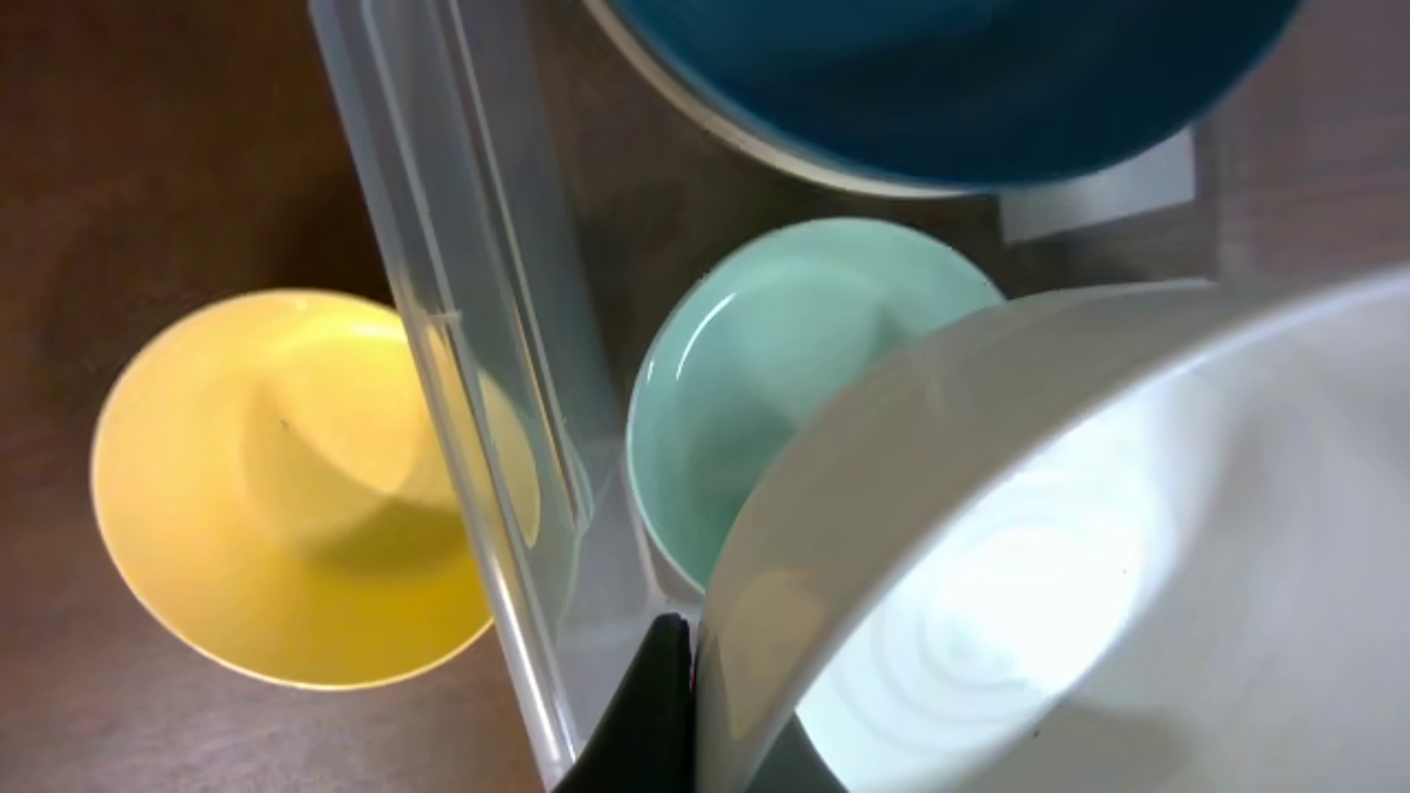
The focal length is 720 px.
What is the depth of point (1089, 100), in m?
0.182
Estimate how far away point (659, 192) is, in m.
0.236
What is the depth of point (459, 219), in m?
0.231
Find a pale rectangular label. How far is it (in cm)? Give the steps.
Pixel: (1102, 197)
Endpoints: (1003, 229), (1194, 163)
Size in the image = √((1194 - 1003)² + (229 - 163)²) = 202 px
True size ≈ 7.3 cm
Distance = focal length · true size / size in the image = 720 · 7.3 / 202 = 26.0 cm
